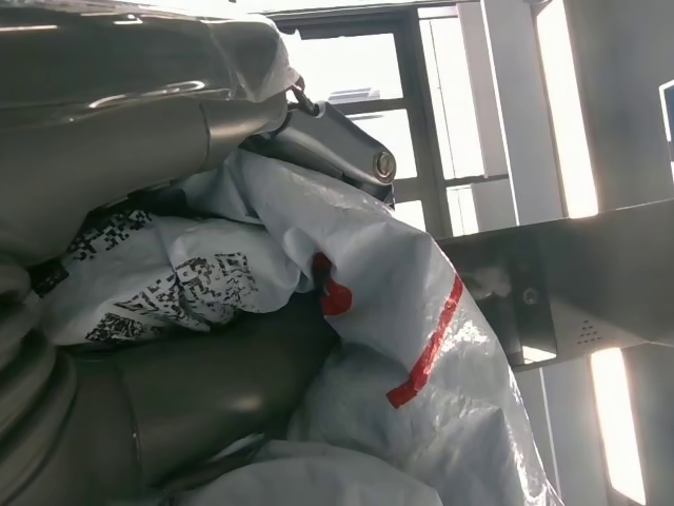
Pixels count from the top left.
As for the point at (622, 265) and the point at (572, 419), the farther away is the point at (572, 419).
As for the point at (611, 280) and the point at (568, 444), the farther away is the point at (568, 444).
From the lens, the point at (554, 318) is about 48.3cm away.
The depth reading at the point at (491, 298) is 47.5cm.
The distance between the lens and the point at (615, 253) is 49.2cm.
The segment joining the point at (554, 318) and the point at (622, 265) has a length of 10.2cm.
